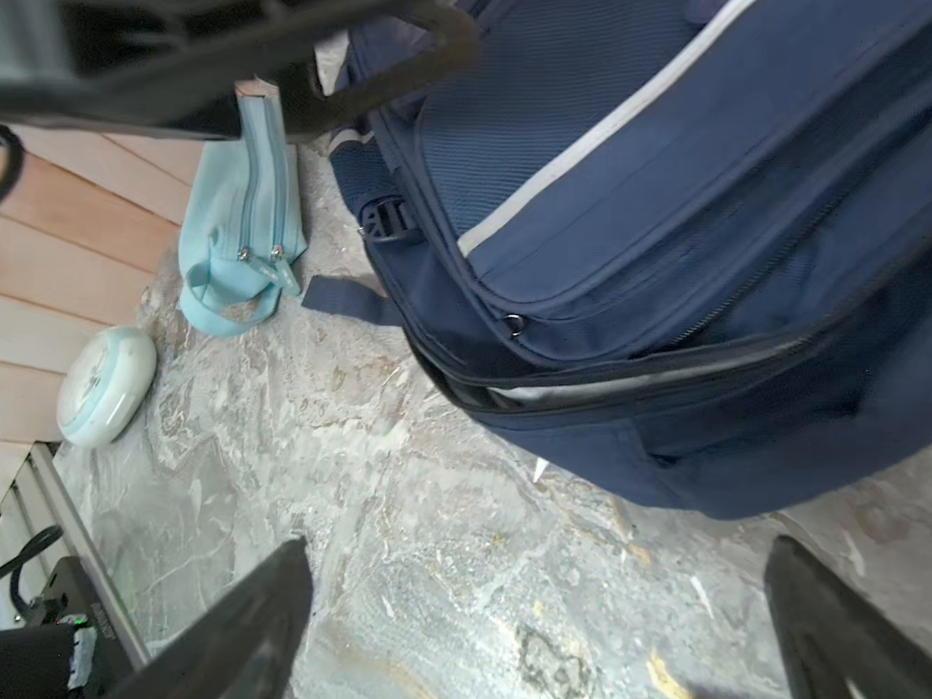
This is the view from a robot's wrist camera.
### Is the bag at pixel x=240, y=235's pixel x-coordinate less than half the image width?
Yes

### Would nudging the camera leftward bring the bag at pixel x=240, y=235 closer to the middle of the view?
Yes

